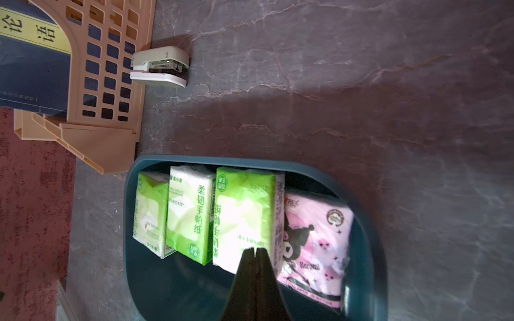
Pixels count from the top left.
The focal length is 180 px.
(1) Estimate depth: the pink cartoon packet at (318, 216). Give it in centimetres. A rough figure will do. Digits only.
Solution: 13
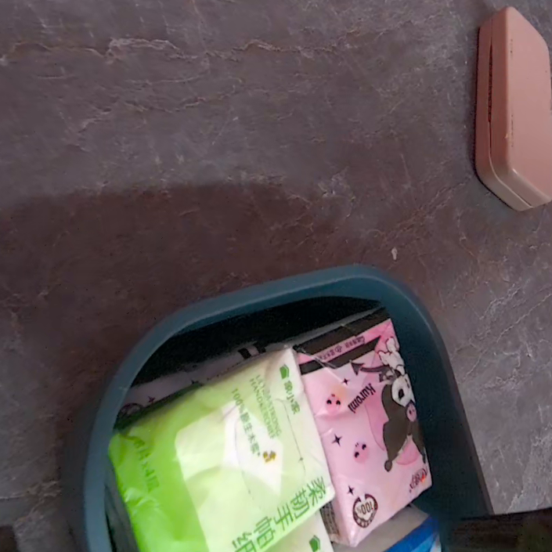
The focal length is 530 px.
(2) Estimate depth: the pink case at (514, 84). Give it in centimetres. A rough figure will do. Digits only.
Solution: 42
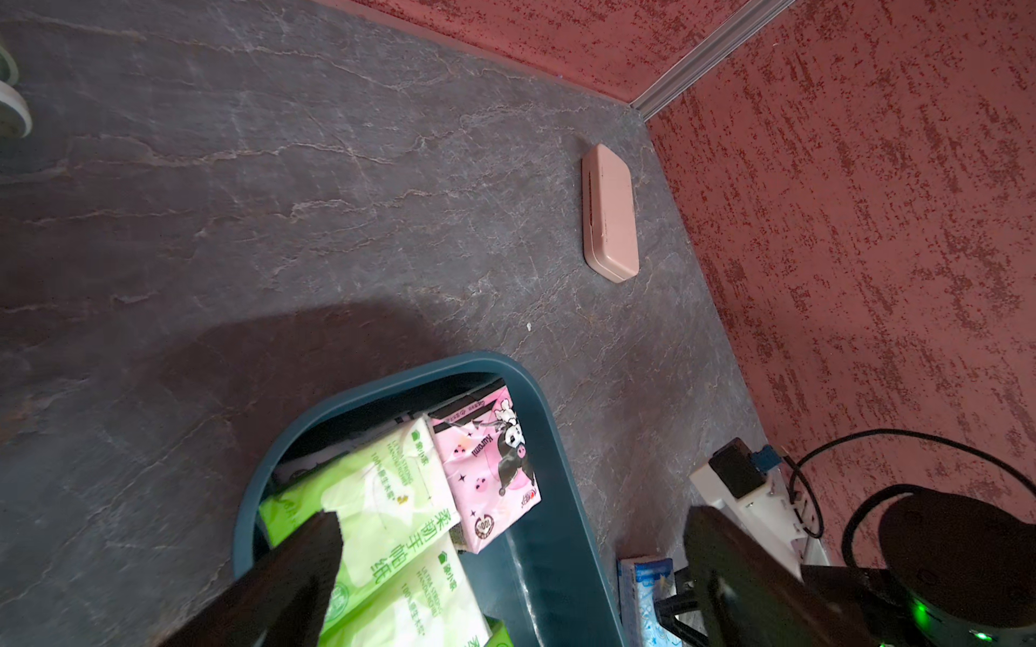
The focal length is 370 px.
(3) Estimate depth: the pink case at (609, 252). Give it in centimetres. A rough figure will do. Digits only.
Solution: 41
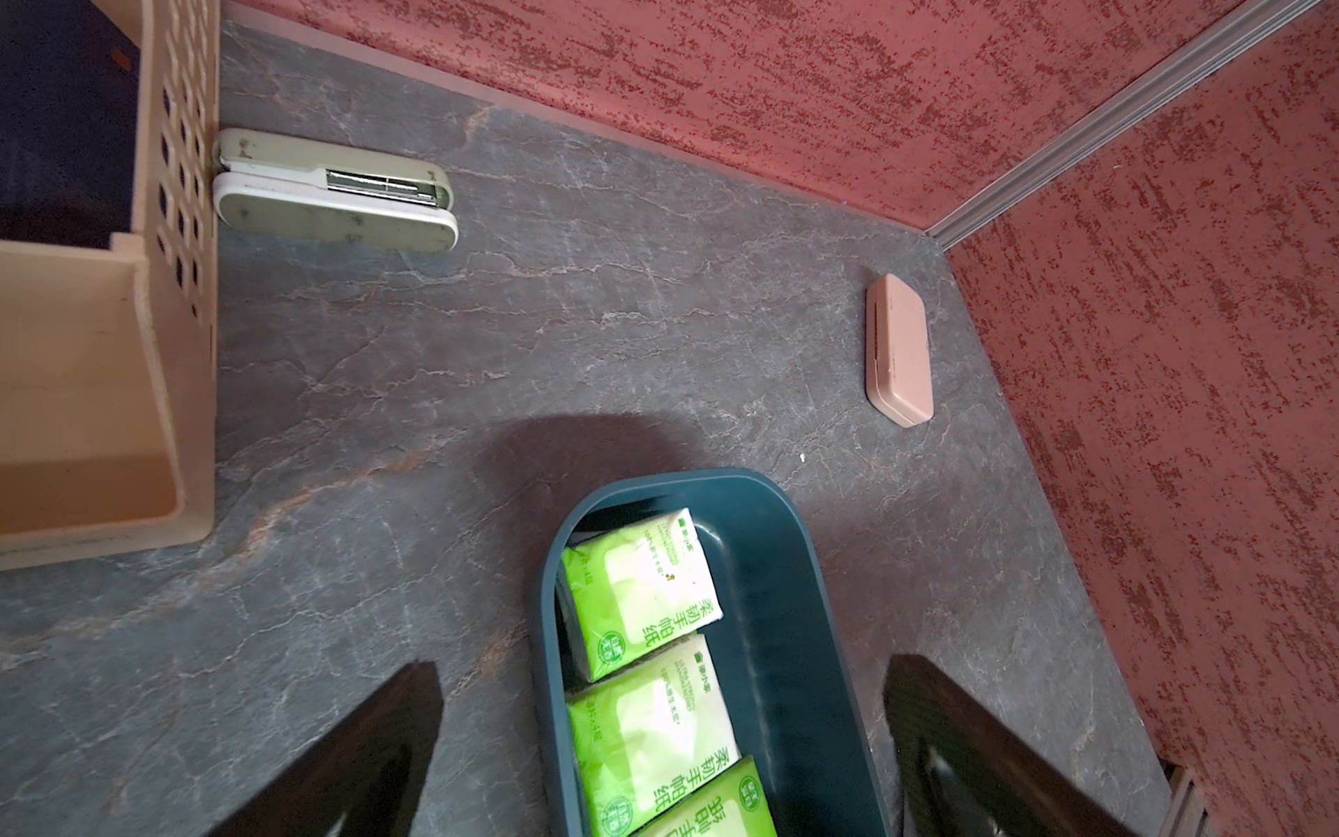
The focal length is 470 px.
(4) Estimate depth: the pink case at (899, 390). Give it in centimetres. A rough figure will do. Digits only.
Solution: 46
